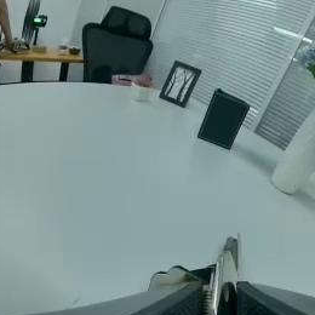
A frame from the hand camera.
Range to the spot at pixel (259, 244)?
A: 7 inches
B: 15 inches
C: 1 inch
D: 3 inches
A

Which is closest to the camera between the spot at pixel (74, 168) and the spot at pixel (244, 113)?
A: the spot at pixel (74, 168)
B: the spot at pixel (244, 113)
A

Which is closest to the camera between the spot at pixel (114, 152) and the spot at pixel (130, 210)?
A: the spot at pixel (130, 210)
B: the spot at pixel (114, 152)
A

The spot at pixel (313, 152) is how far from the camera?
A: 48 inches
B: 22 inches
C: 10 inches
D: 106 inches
C

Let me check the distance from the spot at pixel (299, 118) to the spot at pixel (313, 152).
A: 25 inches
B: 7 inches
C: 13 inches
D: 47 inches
A

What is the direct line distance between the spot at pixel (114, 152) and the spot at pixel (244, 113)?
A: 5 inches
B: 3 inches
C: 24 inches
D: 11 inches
D

